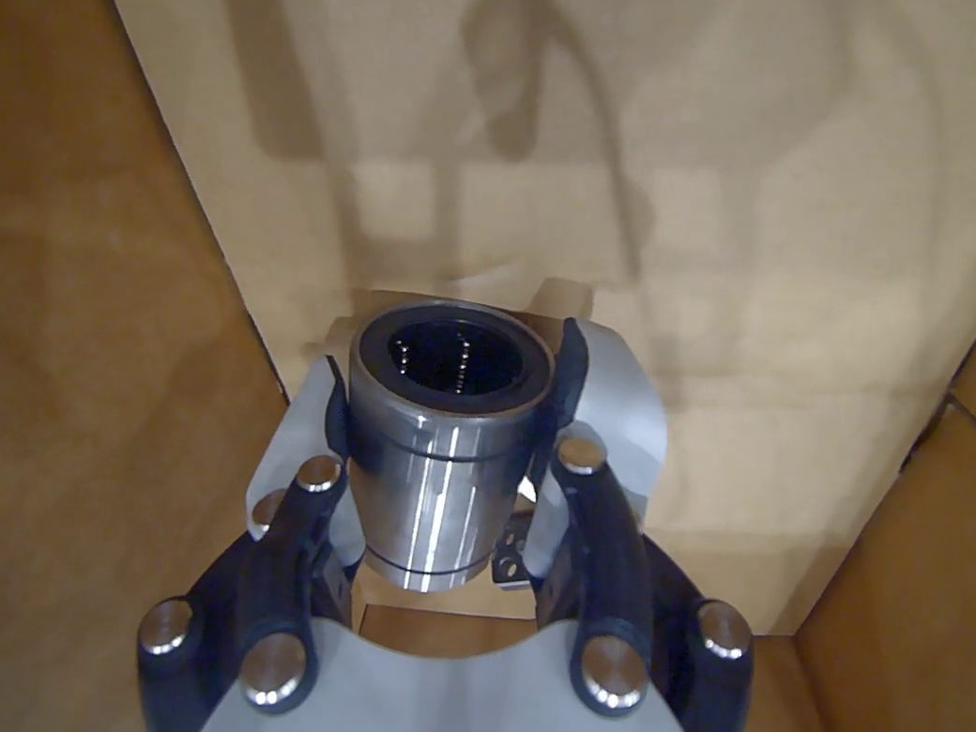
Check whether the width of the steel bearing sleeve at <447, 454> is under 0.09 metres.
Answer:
yes
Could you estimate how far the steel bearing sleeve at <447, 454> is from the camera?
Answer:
0.095 metres or so.
